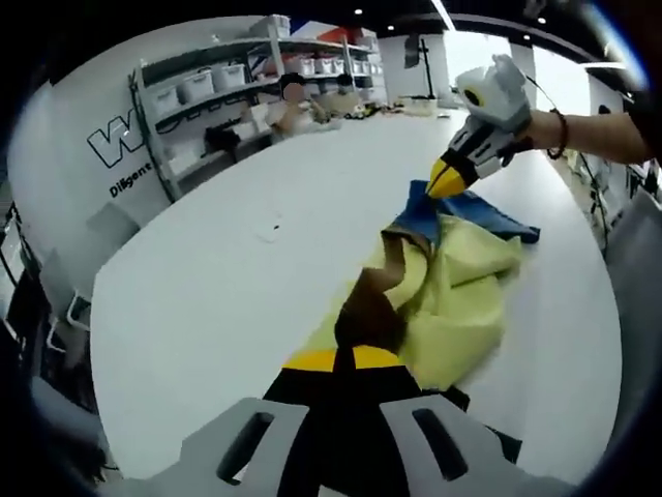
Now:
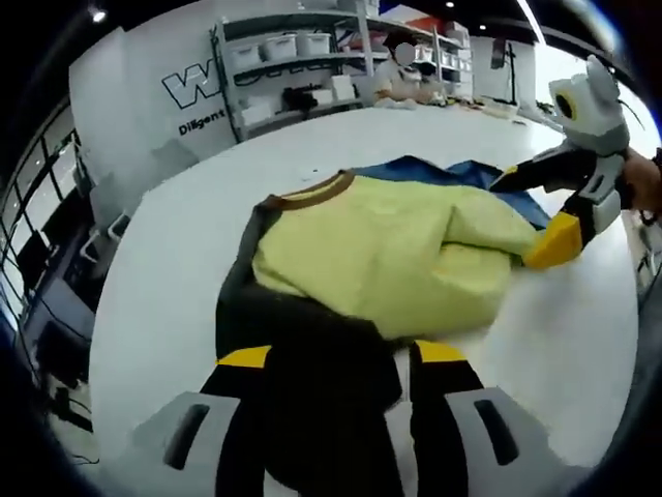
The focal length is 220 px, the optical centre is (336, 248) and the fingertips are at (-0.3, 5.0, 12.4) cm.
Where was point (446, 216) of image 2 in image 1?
[443, 266]
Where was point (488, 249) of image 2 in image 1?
[482, 277]
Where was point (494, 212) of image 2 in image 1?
[476, 241]
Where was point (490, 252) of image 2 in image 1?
[484, 279]
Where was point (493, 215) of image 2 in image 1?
[476, 244]
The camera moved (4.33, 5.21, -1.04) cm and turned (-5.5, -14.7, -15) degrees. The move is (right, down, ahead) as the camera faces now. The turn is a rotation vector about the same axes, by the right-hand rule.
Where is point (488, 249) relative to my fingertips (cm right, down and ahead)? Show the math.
Same point in image 1: (482, 277)
Lens distortion: large, but it has little effect on this depth
Without the rotation = (482, 277) rotated by (5.5, 14.7, 15) degrees = (564, 313)
Shift in x = 564 - 488 = 76 px
Pixels from centre = 564 - 336 = 228 px
Depth = (focal length · move right - pixels from centre · move ahead) / shift = (220 · 4.33 - 228 · (-1.04)) / 76 = (952.6 - (-237.12)) / 76 = 1189.72 / 76 = 15.7 cm
Right of the camera ≈ 13.2 cm
Down from the camera ≈ 0.1 cm
Offset = (right, down, depth) - fingertips = (13.2, 0.1, 15.7) - (-0.3, 5.0, 12.4) = (13.5, -4.9, 3.3) cm
Would the fingertips close on that exact spot? no
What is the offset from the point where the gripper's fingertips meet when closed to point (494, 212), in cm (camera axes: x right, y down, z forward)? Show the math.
Same point in image 1: (476, 241)
Lens distortion: large, but it has little effect on this depth
Without the rotation = (476, 241) rotated by (5.5, 14.7, 15) degrees = (572, 270)
Shift in x = 572 - 494 = 78 px
Pixels from centre = 572 - 336 = 236 px
Depth = (focal length · move right - pixels from centre · move ahead) / shift = (220 · 4.33 - 236 · (-1.04)) / 78 = (952.6 - (-245.44)) / 78 = 1198.04 / 78 = 15.4 cm
Right of the camera ≈ 13.9 cm
Down from the camera ≈ -3.1 cm
Offset = (right, down, depth) - fingertips = (13.9, -3.1, 15.4) - (-0.3, 5.0, 12.4) = (14.2, -8.1, 3.0) cm
Would the fingertips close on that exact spot? no
